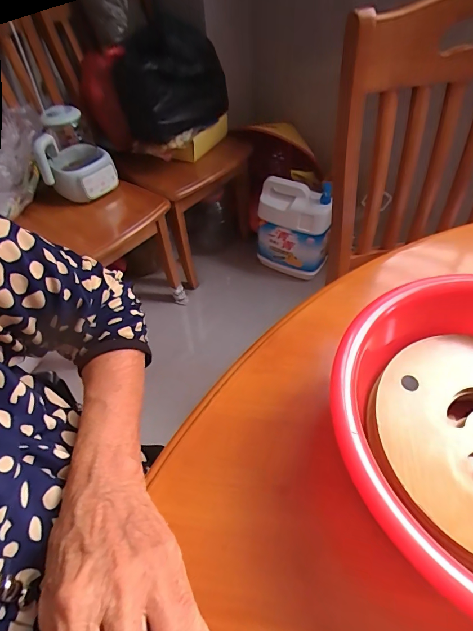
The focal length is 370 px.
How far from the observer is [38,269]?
27.2 cm

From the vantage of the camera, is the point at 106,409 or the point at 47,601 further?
the point at 106,409

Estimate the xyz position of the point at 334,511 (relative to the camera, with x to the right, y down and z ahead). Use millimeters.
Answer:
(67, 135, 253)

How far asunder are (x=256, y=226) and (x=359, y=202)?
0.41 metres

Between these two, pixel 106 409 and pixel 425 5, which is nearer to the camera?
pixel 106 409

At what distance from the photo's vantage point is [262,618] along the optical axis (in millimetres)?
218

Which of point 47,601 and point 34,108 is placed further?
point 34,108

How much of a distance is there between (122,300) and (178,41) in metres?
1.01

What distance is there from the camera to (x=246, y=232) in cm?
154.1

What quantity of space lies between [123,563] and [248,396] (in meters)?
0.15

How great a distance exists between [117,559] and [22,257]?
20.4 cm

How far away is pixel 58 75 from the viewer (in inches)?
43.47

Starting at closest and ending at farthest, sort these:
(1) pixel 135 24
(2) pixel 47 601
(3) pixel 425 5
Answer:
(2) pixel 47 601, (3) pixel 425 5, (1) pixel 135 24

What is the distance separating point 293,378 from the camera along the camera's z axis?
32.4 centimetres

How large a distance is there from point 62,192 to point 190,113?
0.44 metres

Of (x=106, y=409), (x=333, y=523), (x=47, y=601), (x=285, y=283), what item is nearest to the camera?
(x=47, y=601)

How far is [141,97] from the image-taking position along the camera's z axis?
1.09m

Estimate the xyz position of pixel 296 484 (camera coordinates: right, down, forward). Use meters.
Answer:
(0.043, 0.122, 0.265)

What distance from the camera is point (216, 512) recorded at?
0.839ft

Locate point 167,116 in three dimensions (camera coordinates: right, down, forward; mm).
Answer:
(-204, -590, 1085)

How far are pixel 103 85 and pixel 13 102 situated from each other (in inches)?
10.24

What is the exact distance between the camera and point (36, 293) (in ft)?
0.90

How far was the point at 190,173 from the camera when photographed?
127.6cm
